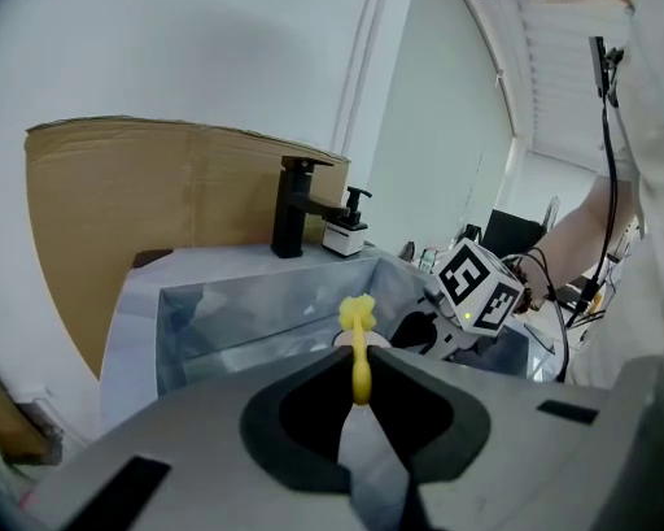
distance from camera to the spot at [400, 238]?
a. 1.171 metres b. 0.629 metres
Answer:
a
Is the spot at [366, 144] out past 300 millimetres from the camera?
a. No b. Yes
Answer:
b
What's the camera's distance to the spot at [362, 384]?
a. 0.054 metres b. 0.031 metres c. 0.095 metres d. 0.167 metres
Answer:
c
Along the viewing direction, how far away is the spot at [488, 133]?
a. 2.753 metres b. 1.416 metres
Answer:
b
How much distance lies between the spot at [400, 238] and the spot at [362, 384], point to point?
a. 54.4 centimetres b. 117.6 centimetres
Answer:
b
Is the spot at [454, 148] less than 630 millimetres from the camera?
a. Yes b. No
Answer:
b
